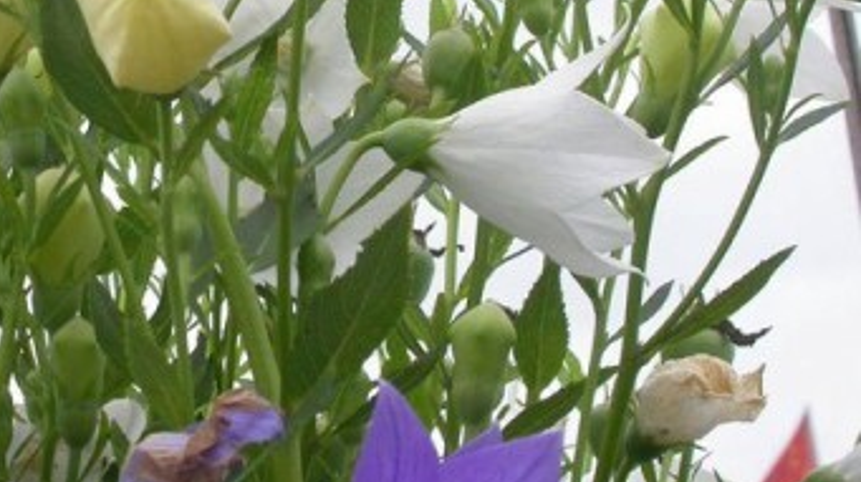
What's the camera's distance to the yellow flower bud seen at (152, 18)?
About 49.0 centimeters from the camera.
Which is nearest the camera out of point (705, 394) and point (112, 21)?
Point (112, 21), it seems.
Tell me the distance from the viewpoint to the green leaf seen at (352, 314).
I'd say 51.1 centimeters.
How far away from the viewer does point (16, 117) sit?
About 53.9 centimeters.
Work out how far point (541, 205) is from the camera's viewpoint.
Maybe 52.9 centimeters.
How far are the green leaf seen at (352, 314) and point (16, 117) from each other?
About 7.3 centimeters.
